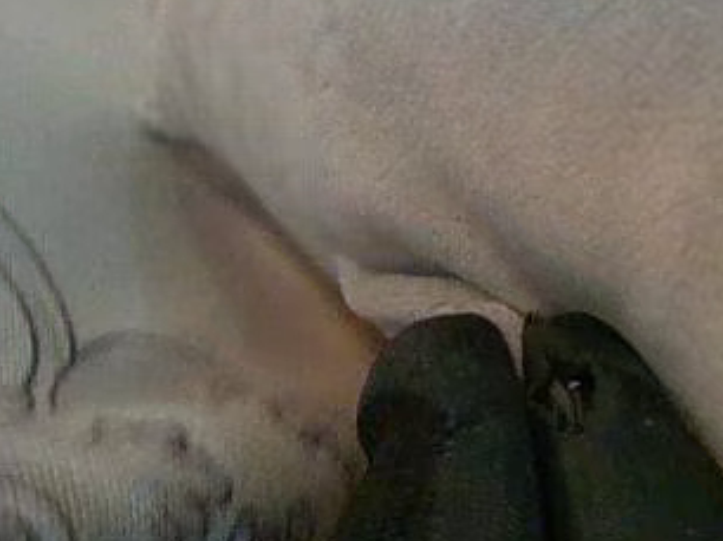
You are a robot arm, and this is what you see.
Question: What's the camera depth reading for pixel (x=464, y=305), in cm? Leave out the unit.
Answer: 9.6

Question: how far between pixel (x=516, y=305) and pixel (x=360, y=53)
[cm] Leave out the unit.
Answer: 3.6

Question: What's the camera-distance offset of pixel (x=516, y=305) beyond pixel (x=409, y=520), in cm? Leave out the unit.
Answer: 2.5

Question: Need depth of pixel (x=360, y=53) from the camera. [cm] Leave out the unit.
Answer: 10.9

